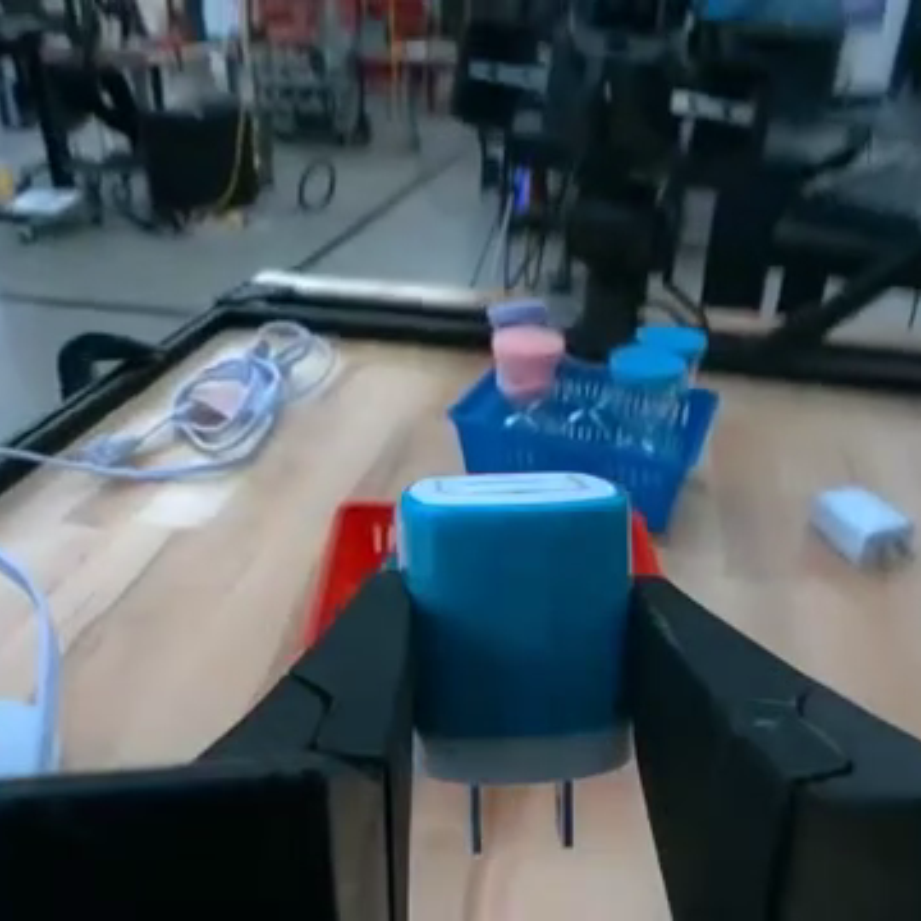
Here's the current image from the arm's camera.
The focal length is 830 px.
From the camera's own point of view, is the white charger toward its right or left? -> Right.
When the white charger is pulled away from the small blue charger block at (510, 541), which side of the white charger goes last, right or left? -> Left.
